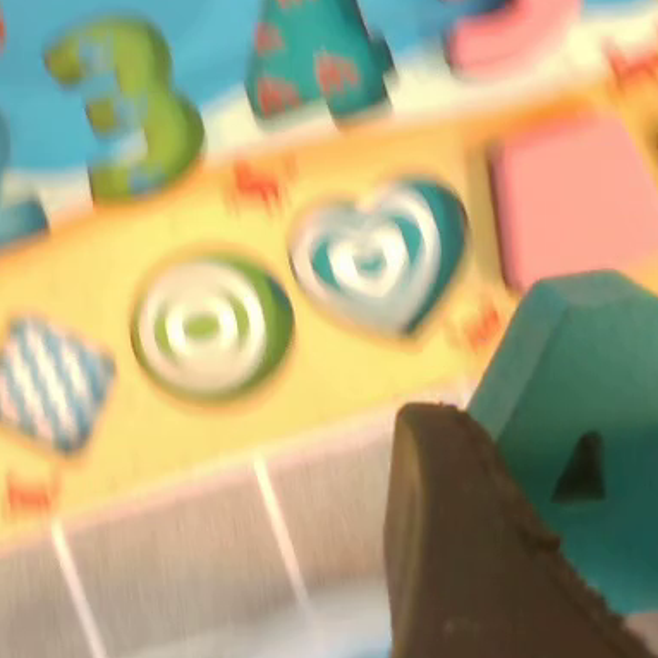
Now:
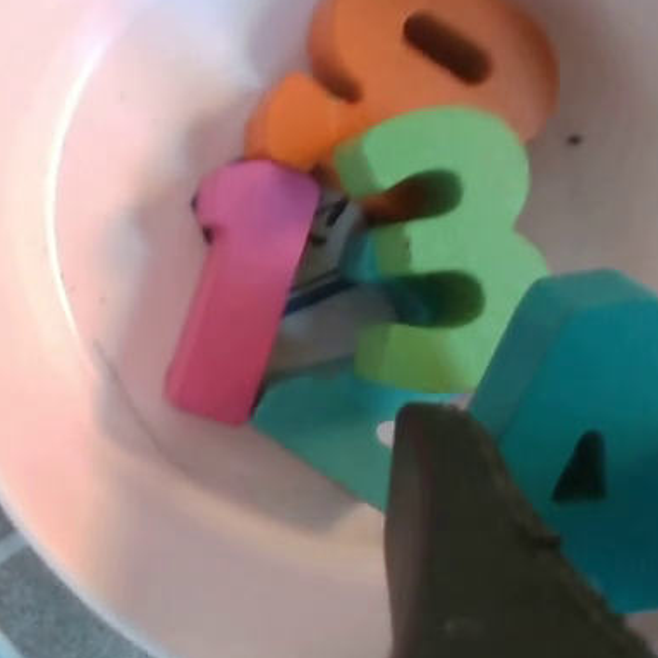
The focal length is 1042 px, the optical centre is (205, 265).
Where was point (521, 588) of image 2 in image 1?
on the gripper
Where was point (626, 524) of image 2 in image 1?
moved
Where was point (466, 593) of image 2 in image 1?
on the gripper
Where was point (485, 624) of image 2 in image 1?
on the gripper
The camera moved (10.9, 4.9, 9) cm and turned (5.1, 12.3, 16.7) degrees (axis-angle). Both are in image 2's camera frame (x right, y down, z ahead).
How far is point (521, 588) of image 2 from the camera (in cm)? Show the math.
Same point in image 1: it moves with the camera, so can't triangulate
Estimated depth ≈ 7.5 cm
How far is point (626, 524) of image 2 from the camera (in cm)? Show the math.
Same point in image 1: it moved, so can't triangulate
Estimated depth ≈ 11.5 cm
